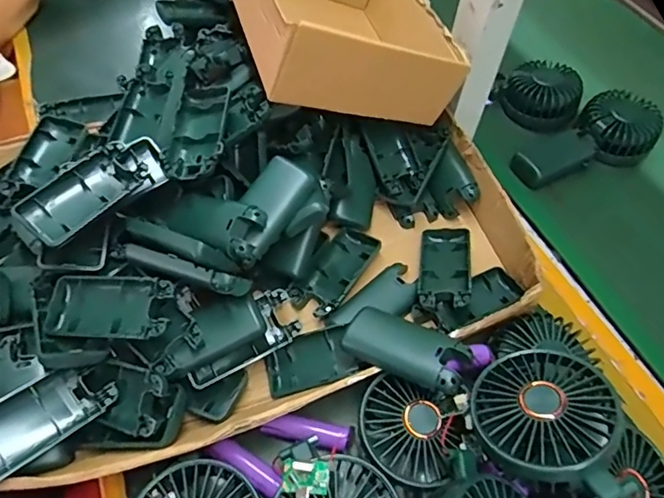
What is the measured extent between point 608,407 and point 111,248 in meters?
0.373

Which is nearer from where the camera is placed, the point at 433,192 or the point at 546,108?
the point at 433,192

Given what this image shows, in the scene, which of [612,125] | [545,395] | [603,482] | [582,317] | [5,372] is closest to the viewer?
[603,482]

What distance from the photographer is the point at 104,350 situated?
1.194ft

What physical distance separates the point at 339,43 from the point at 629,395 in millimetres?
371

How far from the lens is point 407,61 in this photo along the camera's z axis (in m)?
0.420

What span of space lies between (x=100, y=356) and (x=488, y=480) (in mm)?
275

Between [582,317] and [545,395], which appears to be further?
[582,317]

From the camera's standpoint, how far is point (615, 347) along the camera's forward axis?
16.94 inches

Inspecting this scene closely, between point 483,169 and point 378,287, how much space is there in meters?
0.151

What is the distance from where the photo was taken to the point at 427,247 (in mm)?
465

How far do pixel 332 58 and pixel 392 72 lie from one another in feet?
0.183

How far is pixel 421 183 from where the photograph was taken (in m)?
0.484

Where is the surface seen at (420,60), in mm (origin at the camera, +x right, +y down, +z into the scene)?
(74, -157, 421)

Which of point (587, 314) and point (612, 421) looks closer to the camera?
point (612, 421)

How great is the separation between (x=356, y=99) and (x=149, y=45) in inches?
8.85

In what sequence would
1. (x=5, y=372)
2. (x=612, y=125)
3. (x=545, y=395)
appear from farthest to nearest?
1. (x=612, y=125)
2. (x=5, y=372)
3. (x=545, y=395)

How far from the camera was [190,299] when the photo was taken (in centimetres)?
42.0

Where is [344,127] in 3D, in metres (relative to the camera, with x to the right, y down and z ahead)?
(0.011, -0.113, 0.471)

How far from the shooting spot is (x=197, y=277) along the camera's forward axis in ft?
1.193

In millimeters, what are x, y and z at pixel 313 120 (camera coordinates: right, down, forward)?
(-17, -116, 458)

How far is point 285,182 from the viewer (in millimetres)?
407

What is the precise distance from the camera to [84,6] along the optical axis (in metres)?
0.737
